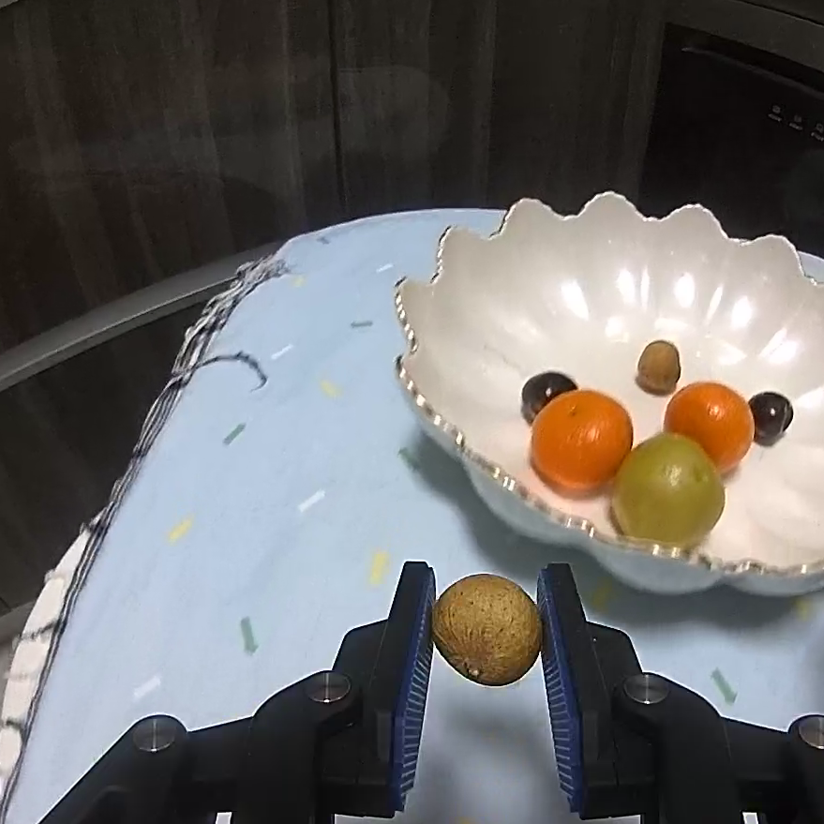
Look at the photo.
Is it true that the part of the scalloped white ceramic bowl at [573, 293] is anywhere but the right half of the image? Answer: no
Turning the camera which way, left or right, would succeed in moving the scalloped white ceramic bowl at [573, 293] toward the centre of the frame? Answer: right
